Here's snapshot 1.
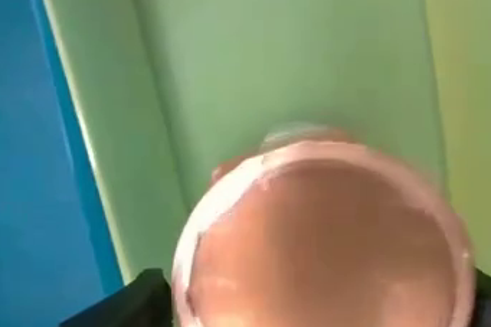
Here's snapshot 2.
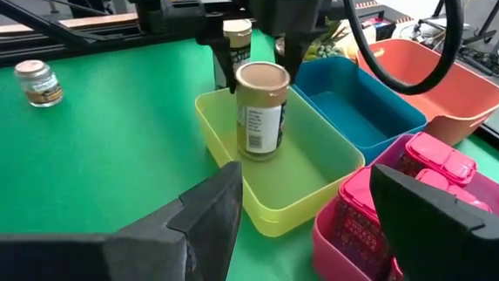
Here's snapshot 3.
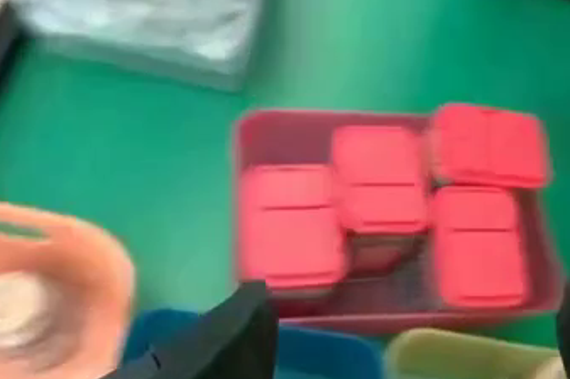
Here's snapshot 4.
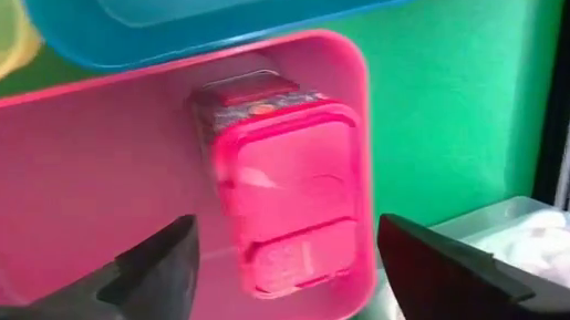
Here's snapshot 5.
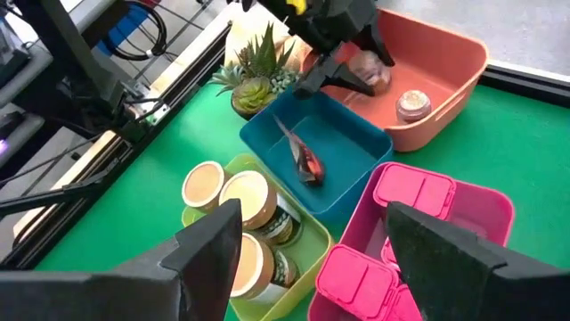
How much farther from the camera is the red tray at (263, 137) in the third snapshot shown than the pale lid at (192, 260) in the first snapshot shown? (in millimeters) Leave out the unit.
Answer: 218
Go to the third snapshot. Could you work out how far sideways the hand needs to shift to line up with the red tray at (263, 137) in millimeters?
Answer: 70 left
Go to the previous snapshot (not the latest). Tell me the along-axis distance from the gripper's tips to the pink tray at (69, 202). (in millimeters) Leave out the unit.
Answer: 63
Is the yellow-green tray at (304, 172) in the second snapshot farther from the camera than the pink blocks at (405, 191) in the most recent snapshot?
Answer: yes
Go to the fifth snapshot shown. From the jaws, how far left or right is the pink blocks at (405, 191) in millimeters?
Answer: 98 right
